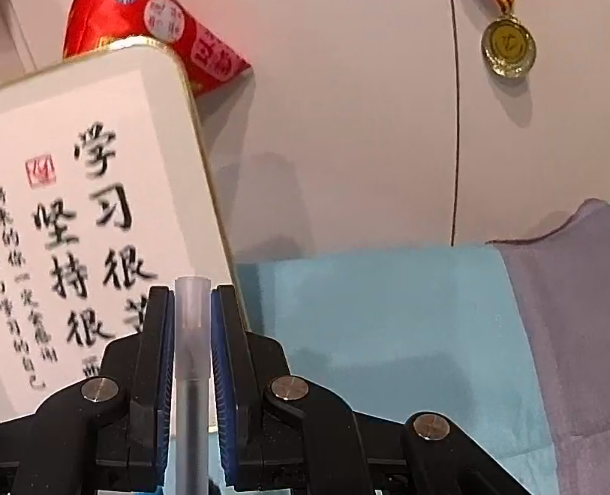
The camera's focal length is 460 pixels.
depth of the surface at 424,325: 329 mm
depth of the surface at 304,442: 72 mm
depth of the surface at 35,316: 246 mm
depth of the surface at 244,45: 463 mm
depth of the surface at 409,146: 529 mm
